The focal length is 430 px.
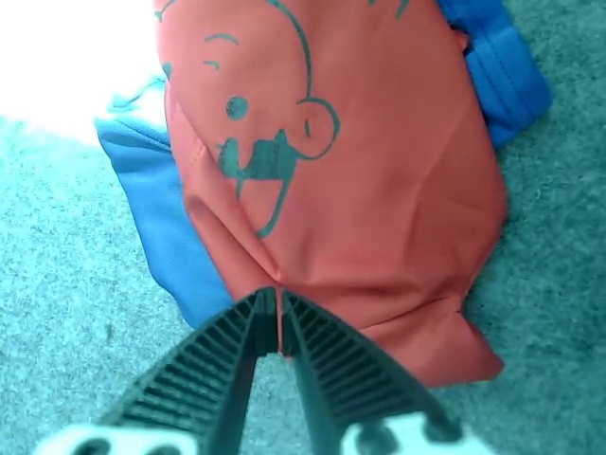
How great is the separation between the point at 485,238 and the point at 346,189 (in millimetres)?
68

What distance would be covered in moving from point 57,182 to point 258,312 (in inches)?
8.15

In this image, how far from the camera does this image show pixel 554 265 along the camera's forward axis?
0.200 metres

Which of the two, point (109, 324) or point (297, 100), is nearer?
point (297, 100)

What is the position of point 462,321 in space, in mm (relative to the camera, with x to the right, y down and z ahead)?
(69, 40, 184)

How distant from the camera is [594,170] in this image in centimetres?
19.7

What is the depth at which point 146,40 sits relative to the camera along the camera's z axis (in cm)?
25.1

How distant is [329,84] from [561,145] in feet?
0.368

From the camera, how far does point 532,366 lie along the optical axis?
0.200 metres

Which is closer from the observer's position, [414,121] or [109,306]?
[414,121]

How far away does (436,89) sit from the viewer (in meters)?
0.187

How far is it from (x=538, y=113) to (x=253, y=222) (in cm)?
13.3

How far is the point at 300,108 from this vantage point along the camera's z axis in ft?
0.627

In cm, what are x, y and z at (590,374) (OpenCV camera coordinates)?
(13.2, 6.7, 19.5)

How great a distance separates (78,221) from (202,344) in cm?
19.5

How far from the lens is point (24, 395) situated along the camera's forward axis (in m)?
0.262

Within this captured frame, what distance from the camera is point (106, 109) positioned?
229 mm

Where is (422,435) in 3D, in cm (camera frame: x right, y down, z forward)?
(2.0, 3.5, 7.2)

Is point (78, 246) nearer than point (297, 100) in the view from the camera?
No

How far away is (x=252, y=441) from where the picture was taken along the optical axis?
22.9cm

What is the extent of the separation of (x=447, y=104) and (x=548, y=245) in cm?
8.1
